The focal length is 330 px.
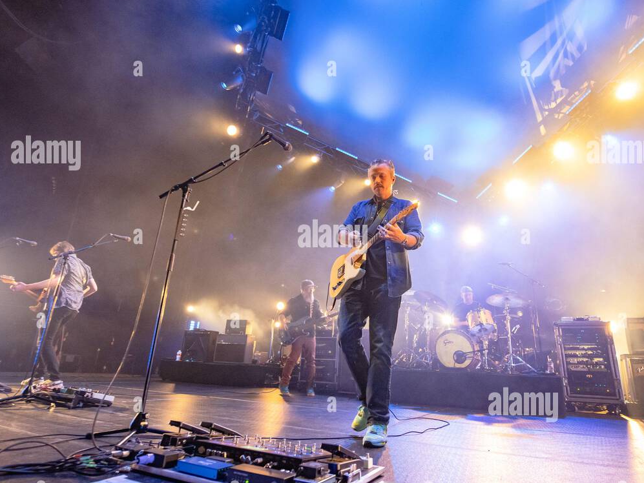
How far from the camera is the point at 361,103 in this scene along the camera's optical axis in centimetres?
794

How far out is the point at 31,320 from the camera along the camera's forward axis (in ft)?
22.8

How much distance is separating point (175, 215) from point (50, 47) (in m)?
3.94

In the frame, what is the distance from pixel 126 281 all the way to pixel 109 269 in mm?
477

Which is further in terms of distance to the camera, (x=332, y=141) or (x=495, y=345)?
(x=332, y=141)

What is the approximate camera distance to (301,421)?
110 inches

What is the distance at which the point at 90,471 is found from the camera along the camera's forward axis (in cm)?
122

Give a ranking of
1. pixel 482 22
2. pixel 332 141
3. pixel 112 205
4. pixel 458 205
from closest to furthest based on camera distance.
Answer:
pixel 482 22, pixel 112 205, pixel 332 141, pixel 458 205

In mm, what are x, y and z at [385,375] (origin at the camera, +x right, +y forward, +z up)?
(431, 2165, -914)

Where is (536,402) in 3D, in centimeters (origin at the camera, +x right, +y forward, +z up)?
(294, 427, -221)

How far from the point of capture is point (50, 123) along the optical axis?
19.9ft

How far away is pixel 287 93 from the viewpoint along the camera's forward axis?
317 inches

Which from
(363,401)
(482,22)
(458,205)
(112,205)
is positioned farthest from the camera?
(458,205)

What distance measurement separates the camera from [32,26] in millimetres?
5229

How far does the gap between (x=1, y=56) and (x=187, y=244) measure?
495cm

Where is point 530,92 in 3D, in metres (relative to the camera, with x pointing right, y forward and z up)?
(4.53, 7.32, 3.18)

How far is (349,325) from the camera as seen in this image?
2380mm

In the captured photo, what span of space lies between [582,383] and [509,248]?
5.89m

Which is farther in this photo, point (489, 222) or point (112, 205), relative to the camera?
point (489, 222)

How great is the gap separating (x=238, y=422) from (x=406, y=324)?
597 cm

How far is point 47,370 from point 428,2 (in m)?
7.90

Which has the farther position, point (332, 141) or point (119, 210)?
point (332, 141)

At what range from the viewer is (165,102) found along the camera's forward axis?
6.80m
